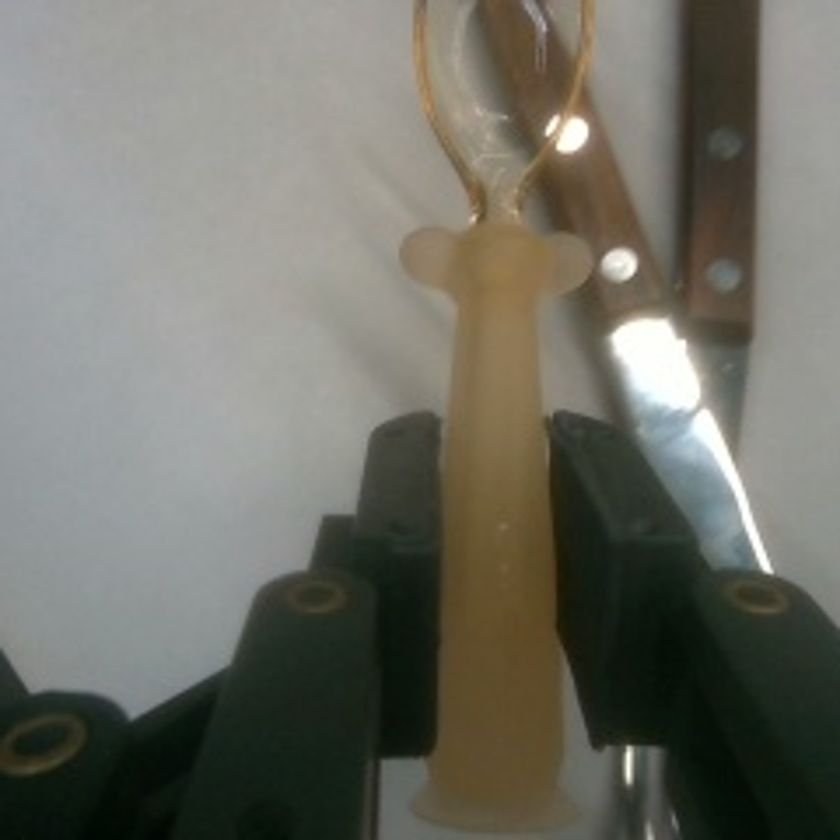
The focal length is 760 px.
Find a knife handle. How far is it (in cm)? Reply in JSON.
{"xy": [722, 166], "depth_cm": 13.8}
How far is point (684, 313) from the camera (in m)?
0.133
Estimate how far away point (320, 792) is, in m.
0.048
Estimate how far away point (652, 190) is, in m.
0.148
